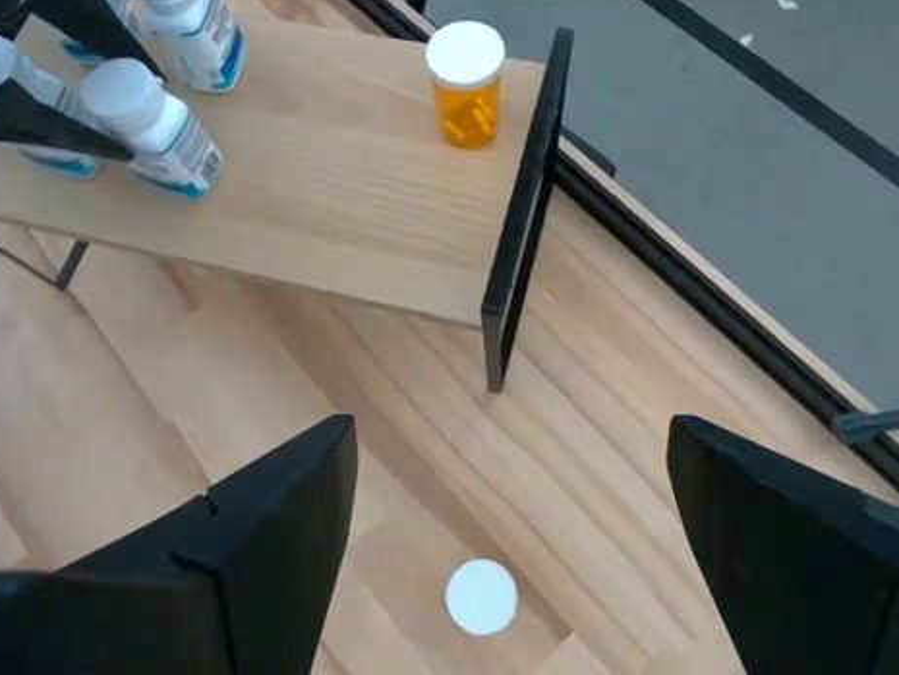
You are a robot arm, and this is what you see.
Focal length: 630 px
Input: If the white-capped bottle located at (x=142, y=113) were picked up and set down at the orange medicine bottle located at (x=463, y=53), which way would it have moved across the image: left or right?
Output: right
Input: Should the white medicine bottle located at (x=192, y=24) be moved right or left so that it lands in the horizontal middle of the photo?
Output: right
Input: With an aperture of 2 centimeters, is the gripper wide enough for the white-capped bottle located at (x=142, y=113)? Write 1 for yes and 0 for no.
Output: 0
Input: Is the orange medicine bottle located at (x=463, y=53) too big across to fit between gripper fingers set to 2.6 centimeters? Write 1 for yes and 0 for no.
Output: 1
